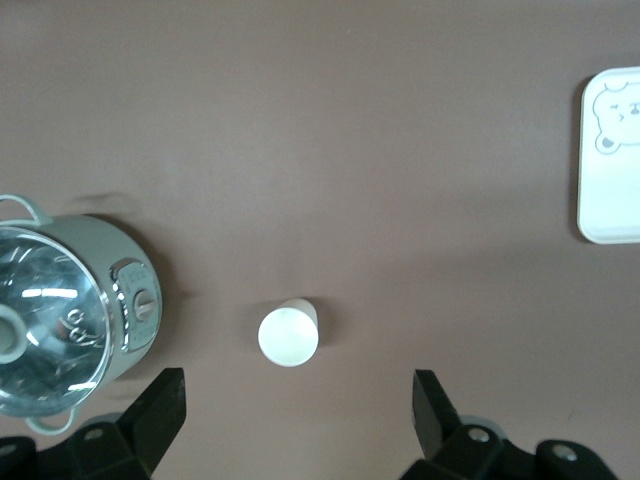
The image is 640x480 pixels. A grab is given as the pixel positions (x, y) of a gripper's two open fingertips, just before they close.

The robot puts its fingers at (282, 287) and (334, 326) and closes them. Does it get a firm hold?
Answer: No

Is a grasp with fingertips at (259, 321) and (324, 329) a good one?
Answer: Yes

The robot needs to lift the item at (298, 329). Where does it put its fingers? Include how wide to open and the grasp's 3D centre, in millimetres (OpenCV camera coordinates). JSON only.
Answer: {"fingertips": [[261, 314], [322, 343]], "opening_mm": 90, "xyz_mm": [-42, 114, 521]}

